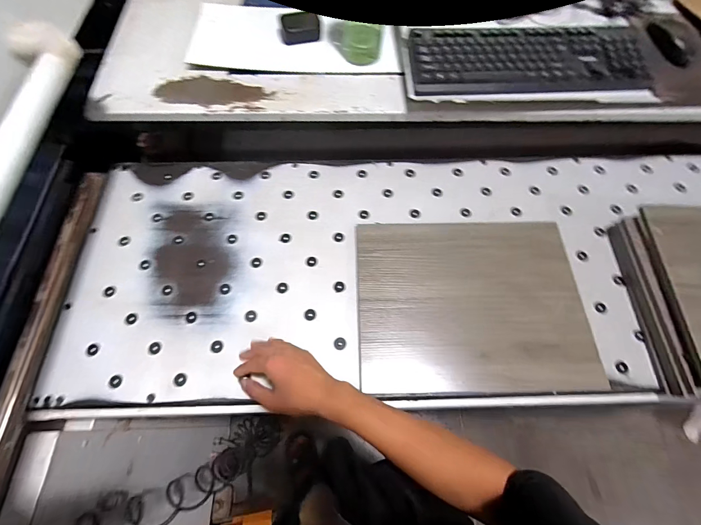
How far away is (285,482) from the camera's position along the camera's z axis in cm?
122.5

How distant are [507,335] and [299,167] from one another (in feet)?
1.633

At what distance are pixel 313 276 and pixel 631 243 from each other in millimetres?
560

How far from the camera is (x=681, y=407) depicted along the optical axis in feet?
4.417

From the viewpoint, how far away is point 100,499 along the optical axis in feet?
2.000

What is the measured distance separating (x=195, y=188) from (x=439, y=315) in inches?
20.72

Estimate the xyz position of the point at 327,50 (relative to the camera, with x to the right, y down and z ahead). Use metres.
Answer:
(-0.046, -0.415, 0.666)

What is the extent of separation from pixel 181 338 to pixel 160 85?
44.5cm

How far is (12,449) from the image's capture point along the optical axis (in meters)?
0.524

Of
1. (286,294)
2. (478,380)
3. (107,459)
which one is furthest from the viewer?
(107,459)

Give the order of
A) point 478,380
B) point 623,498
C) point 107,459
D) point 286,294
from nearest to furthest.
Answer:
point 478,380 < point 286,294 < point 107,459 < point 623,498

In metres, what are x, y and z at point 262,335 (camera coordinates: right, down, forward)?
(-0.146, 0.121, 0.565)

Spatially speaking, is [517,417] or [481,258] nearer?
[481,258]

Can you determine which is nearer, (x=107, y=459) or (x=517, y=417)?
(x=107, y=459)

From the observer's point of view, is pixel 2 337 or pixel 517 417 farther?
pixel 517 417

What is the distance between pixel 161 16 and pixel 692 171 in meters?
1.120

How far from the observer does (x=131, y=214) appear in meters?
0.646

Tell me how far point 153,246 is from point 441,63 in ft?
1.976

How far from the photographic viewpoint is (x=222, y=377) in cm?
53.6

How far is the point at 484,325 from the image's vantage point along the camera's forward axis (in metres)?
0.560

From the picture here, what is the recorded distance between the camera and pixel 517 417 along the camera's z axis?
1.320 metres

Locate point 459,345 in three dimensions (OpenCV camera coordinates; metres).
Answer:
(0.176, 0.134, 0.551)

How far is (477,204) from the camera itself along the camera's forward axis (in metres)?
0.669
